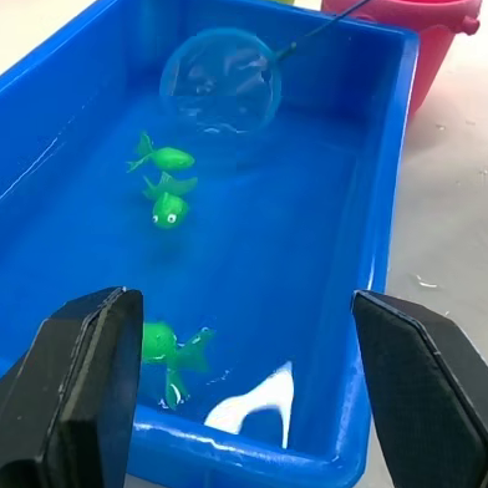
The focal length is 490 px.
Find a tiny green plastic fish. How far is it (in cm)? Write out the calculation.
Location: (171, 207)
Edges: (146, 196), (189, 205)
Apparent size = √((189 - 146)² + (205 - 196)²) = 44 px
Real size ≈ 2.2 cm
Distance from the camera = focal length × real size / apparent size = 490 × 2.2 / 44 = 24.5 cm
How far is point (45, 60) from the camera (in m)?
0.220
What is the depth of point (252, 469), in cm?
9.8
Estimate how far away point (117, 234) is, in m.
0.224
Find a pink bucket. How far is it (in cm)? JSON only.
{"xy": [453, 13], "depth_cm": 27.7}
